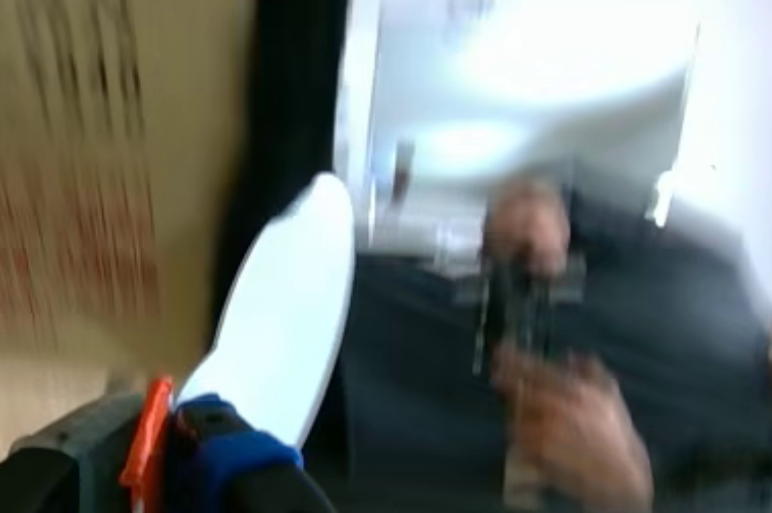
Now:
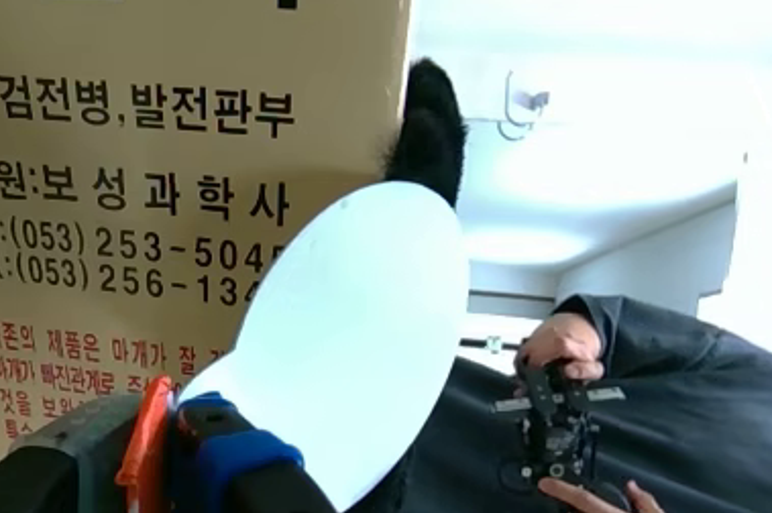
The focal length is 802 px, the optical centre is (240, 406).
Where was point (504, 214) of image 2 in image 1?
[453, 108]
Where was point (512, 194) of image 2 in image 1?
[462, 86]
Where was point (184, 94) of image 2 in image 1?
out of view
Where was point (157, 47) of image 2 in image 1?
out of view
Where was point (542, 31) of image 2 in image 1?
out of view
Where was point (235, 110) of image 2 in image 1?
out of view
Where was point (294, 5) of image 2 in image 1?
out of view
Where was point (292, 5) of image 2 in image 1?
out of view
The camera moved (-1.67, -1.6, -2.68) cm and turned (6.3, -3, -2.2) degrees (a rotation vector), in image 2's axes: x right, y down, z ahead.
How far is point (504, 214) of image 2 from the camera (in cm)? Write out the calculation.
Match in image 1: (453, 108)
Lens distortion: small
With the camera's turn undone = (453, 108) rotated by (-6.3, 3, 2.2) degrees = (500, 210)
Shift in x = 500 - 504 = -4 px, too small to triangulate
Estimated depth ≈ 310.5 cm
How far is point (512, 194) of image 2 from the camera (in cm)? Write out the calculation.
Match in image 1: (462, 86)
Lens distortion: small
With the camera's turn undone = (462, 86) rotated by (-6.3, 3, 2.2) degrees = (509, 189)
Shift in y = 189 - 194 = -5 px, too small to triangulate
Estimated depth ≈ 299.7 cm
